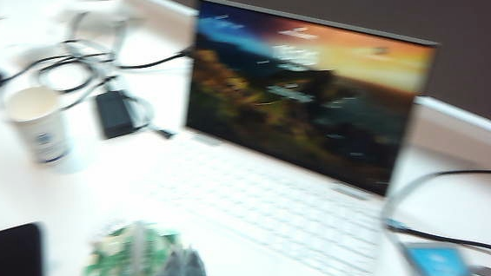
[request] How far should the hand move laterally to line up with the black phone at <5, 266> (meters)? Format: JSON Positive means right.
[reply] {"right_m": -0.222}
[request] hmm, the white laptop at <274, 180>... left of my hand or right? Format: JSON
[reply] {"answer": "right"}
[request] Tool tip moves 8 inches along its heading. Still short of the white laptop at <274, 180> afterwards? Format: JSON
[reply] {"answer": true}
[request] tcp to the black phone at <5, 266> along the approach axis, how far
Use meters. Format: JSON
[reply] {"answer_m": 0.202}
